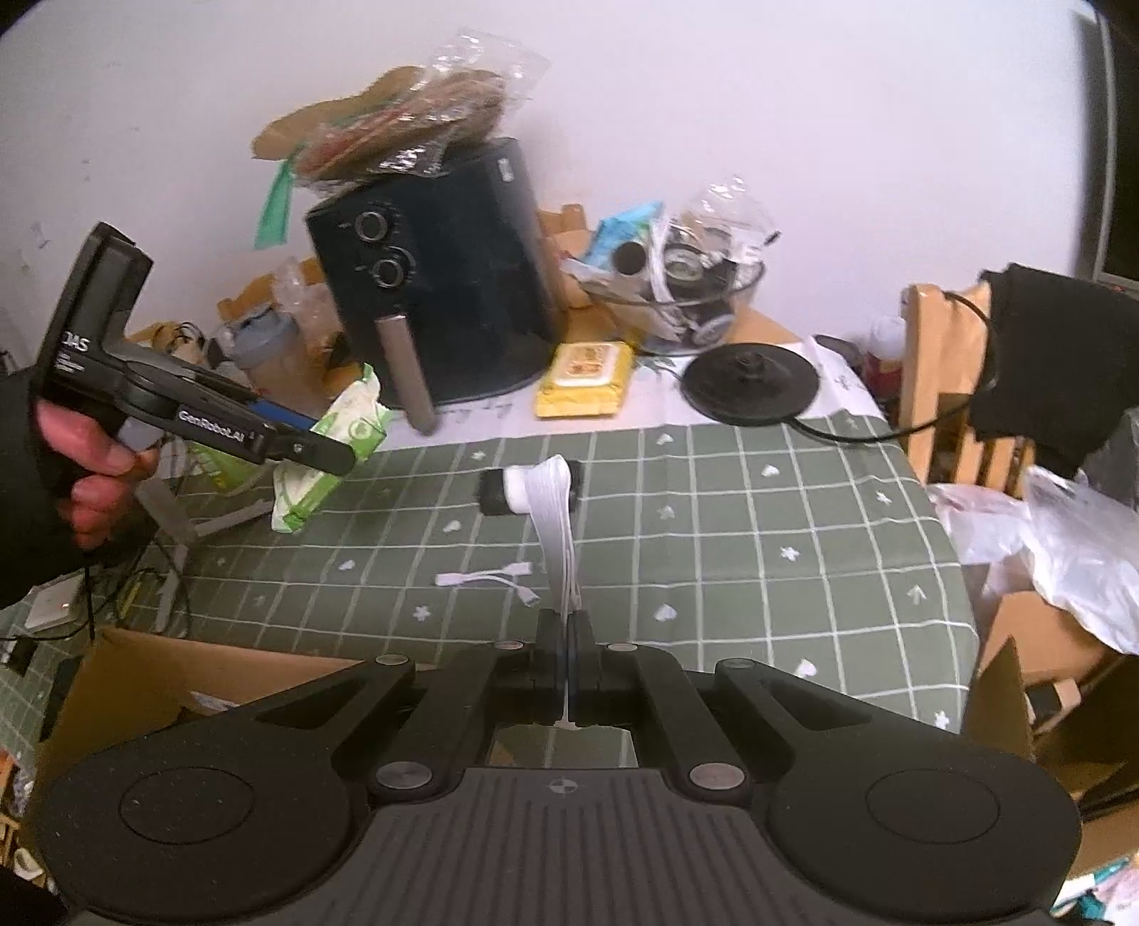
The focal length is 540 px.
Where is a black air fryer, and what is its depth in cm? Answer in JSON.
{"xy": [442, 285], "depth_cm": 52.4}
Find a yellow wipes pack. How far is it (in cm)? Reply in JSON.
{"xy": [588, 378], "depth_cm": 55.6}
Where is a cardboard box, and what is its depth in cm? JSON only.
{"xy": [179, 684], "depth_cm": 25.6}
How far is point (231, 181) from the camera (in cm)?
80.0
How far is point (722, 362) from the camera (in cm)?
56.6
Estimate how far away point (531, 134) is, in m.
0.697
